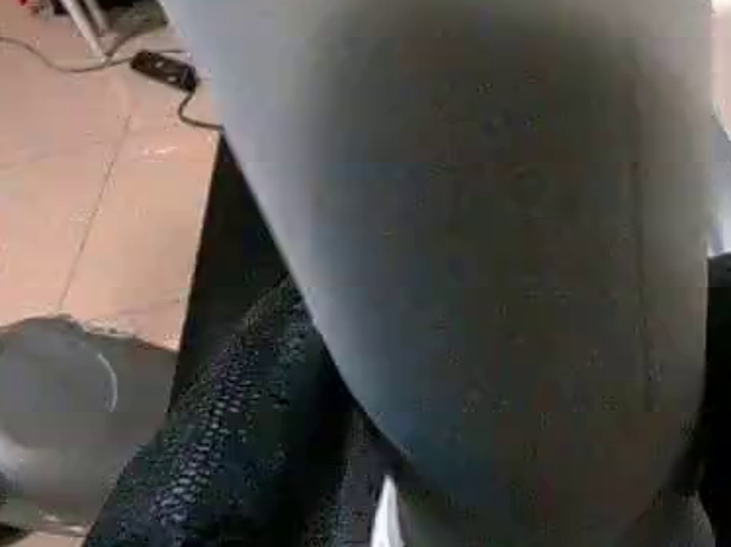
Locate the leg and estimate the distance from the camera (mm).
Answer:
(464,147), 58 mm

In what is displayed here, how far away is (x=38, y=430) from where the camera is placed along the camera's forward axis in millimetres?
262

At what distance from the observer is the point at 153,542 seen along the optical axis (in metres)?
0.066

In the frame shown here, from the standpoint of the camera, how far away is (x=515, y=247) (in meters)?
0.063

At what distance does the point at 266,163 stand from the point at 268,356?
0.97 inches

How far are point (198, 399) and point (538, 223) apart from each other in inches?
1.56

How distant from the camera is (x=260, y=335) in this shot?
87mm

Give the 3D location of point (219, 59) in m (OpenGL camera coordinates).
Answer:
(-0.011, 0.017, -0.061)

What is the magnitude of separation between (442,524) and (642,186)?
5.0 centimetres

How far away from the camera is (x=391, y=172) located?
0.198 feet

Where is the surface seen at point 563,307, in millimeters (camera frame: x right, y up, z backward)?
(17, -3, -66)

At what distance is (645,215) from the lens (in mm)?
63

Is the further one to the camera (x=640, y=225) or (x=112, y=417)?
(x=112, y=417)

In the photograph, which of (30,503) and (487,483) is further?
(30,503)

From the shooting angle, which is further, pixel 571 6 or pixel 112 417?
pixel 112 417

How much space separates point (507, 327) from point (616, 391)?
0.014 metres

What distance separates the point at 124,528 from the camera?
6.9 centimetres

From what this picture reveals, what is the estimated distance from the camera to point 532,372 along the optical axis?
0.231 feet
